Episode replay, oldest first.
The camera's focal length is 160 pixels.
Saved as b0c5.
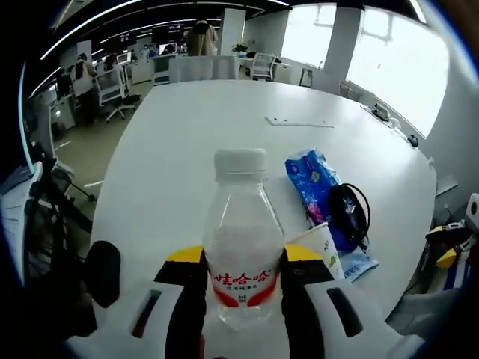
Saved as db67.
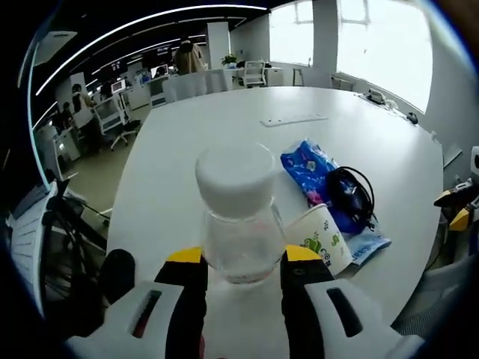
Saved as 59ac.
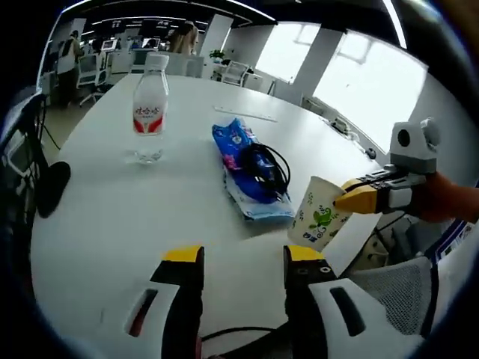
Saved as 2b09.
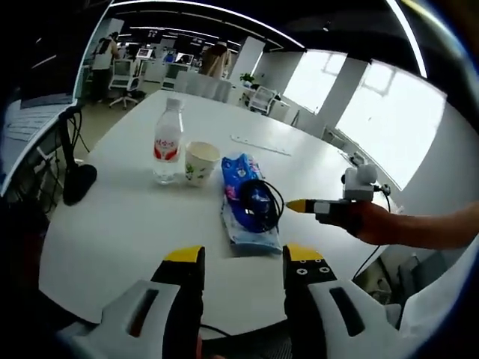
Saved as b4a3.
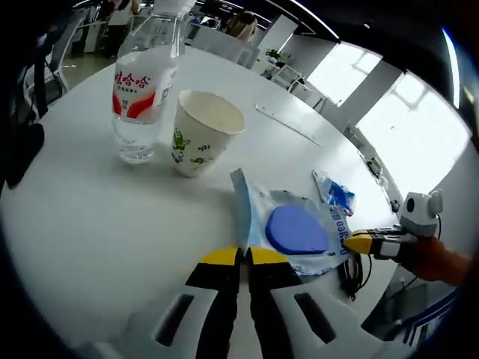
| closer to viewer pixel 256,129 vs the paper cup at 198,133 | the paper cup at 198,133 |
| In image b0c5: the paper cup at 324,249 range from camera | 14.5 cm |
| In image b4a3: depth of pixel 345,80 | 253.1 cm |
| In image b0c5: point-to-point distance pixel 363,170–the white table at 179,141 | 50.5 cm |
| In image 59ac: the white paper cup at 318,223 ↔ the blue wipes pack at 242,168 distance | 15.5 cm |
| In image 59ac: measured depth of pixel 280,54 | 303.5 cm |
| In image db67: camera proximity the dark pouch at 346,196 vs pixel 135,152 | the dark pouch at 346,196 |
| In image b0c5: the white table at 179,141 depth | 34.4 cm |
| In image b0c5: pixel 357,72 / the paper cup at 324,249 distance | 308.6 cm |
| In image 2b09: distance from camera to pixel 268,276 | 23.3 cm |
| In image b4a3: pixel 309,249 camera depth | 16.3 cm |
